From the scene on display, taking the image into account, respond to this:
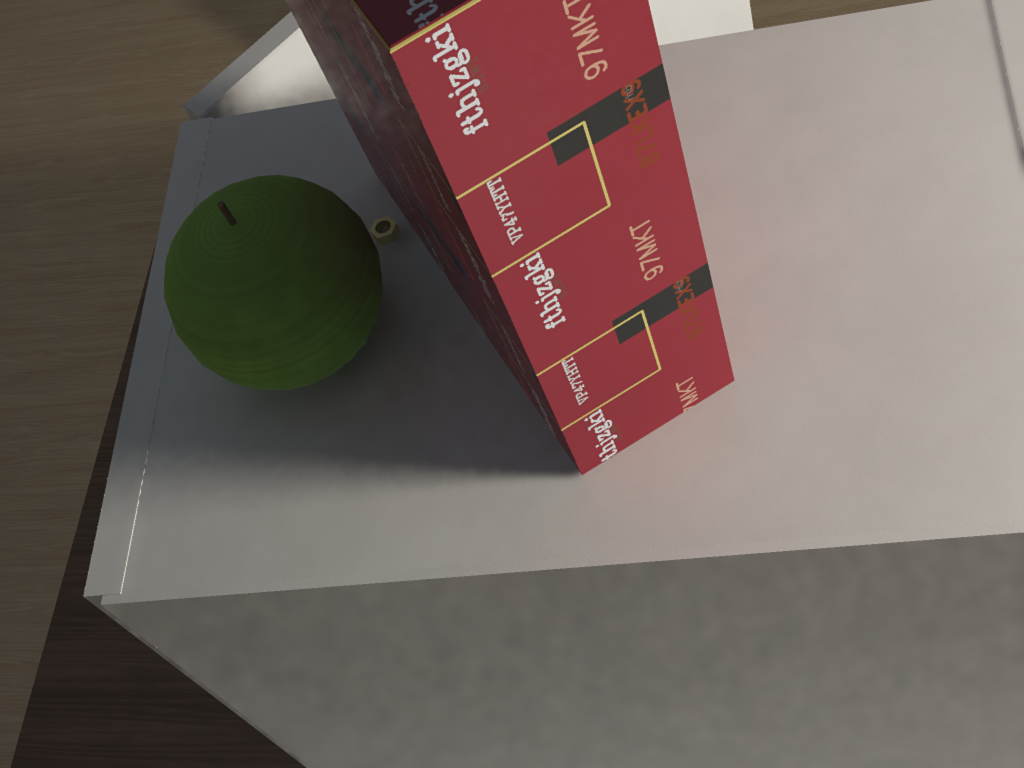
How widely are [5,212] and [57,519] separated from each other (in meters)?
0.737

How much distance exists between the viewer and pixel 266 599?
1.571 feet

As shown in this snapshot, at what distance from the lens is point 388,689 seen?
555 mm

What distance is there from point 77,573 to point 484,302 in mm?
964

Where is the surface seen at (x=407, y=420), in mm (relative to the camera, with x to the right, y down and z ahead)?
(-38, 13, 495)

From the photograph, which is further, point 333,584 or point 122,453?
point 122,453

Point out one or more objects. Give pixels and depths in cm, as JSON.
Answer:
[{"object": "nut", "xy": [383, 225], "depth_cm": 54.4}]

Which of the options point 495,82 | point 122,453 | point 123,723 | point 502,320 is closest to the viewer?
point 495,82

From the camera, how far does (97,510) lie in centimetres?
132.1

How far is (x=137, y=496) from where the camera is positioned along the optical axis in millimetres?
507

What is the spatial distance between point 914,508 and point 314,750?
32.1 centimetres

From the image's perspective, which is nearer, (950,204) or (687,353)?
(687,353)

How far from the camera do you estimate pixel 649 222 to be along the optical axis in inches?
15.17

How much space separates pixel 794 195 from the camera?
50.4 cm

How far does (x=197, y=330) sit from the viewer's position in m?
0.471

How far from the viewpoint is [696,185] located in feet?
1.698

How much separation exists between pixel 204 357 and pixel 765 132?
225mm

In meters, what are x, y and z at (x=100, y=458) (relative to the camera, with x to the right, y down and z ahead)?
(-0.405, 0.073, 1.353)
